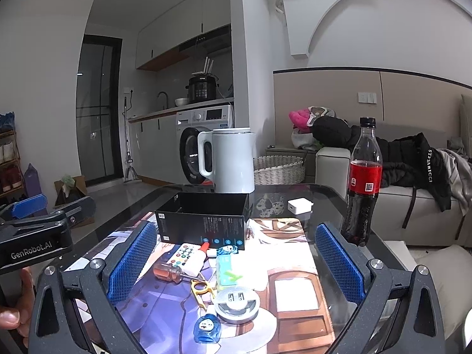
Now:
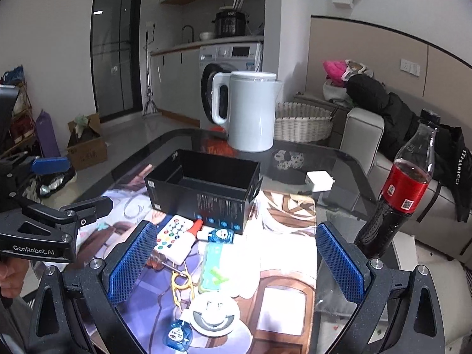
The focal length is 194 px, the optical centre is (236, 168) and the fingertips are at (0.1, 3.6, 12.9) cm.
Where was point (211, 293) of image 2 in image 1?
[230, 287]
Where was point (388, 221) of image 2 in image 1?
[359, 207]
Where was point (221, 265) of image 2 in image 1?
[233, 268]
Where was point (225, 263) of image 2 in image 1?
[236, 266]
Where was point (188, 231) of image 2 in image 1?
[198, 250]
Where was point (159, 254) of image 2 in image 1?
[176, 269]
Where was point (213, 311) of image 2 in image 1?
[236, 300]
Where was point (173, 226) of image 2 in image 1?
[183, 250]
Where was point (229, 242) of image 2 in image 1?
[235, 252]
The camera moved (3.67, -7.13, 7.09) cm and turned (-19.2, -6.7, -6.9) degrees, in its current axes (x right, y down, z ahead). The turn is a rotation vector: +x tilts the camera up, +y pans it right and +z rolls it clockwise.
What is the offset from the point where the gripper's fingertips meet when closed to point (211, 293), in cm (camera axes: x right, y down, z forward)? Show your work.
In image 1: (230, 287)
Lens distortion: noticeable, but triangulation still works here
Without the rotation = (230, 287) rotated by (19.2, 6.7, 6.9) degrees = (243, 210)
Shift in y = 210 - 293 = -83 px
Pixels from centre = 210 - 168 = 42 px
Depth = (focal length * move down - pixels from centre * move ahead) / shift = (194 * (-7.13) - 42 * 7.09) / (-83) = (-1383.22 - 297.78) / (-83) = -1681 / (-83) = 20.3 cm
Right of the camera ~ -3.0 cm
Down from the camera ~ 15.4 cm
From the fingertips = (right, down, depth) - fingertips = (-3.0, 15.4, 20.3) - (0.1, 3.6, 12.9) = (-3.1, 11.8, 7.4) cm
Between the fingers? no
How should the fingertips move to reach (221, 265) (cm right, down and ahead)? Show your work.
In image 1: (233, 268)
Lens distortion: noticeable, but triangulation still works here
Without the rotation = (233, 268) rotated by (19.2, 6.7, 6.9) degrees = (248, 196)
Shift in y = 196 - 265 = -69 px
Pixels from centre = 196 - 168 = 28 px
Depth = (focal length * move down - pixels from centre * move ahead) / shift = (194 * (-7.13) - 28 * 7.09) / (-69) = (-1383.22 - 198.52) / (-69) = -1581.74 / (-69) = 22.9 cm
Right of the camera ~ -1.9 cm
Down from the camera ~ 12.6 cm
From the fingertips = (right, down, depth) - fingertips = (-1.9, 12.6, 22.9) - (0.1, 3.6, 12.9) = (-2.0, 9.0, 10.0) cm
Between the fingers? no
